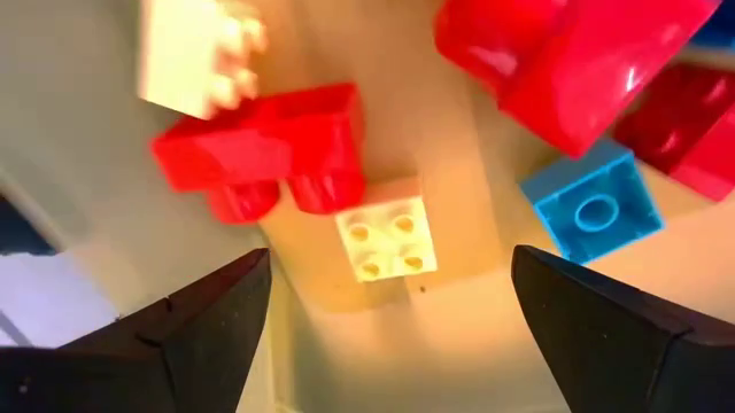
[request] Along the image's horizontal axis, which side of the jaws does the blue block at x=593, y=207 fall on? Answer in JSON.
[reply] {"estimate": "right"}
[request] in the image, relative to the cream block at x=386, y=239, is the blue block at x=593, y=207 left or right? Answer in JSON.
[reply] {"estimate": "right"}
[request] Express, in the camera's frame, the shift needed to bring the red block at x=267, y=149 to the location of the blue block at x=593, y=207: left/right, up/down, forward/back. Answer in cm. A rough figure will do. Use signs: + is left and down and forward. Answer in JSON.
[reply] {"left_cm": -11, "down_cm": 2, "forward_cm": 1}
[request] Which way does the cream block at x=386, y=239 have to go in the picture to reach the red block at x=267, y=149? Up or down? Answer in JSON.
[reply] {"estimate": "up"}
